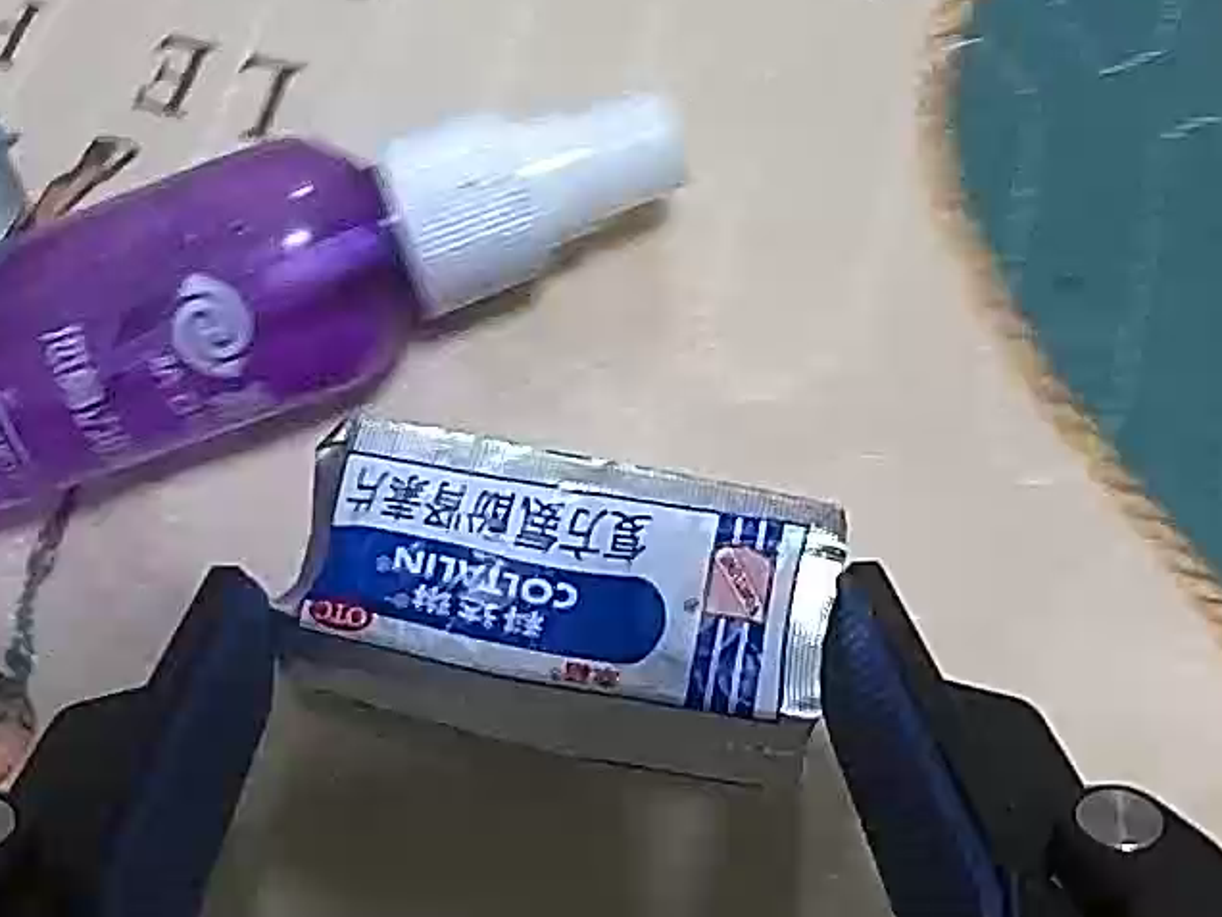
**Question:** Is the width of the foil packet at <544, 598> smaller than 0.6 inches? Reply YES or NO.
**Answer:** NO

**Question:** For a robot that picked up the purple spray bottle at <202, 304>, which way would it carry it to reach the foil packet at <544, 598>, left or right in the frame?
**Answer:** right

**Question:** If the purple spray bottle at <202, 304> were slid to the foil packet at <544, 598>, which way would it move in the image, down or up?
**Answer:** down

